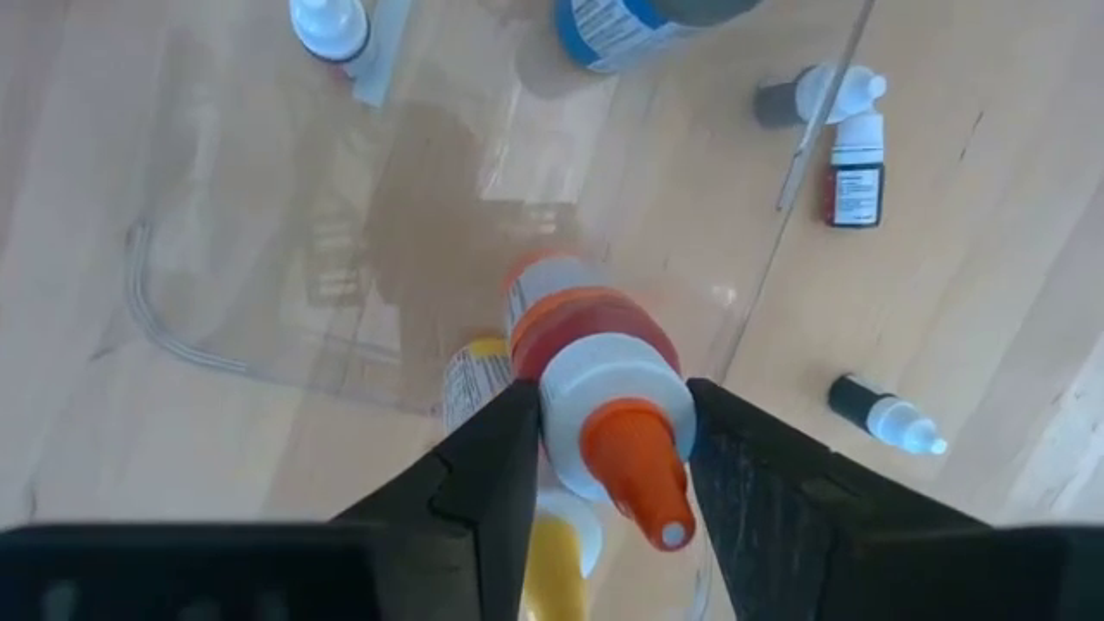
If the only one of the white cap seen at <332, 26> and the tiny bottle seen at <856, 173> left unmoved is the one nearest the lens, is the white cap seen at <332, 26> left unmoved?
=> yes
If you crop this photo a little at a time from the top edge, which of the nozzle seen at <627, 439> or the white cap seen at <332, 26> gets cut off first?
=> the white cap
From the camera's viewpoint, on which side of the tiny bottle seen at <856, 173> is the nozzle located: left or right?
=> left
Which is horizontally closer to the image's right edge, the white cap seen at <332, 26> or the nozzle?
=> the nozzle
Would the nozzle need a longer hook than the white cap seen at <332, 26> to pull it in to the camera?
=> no
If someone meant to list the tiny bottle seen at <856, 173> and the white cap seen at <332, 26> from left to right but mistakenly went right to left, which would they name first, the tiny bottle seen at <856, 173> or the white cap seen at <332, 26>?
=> the tiny bottle
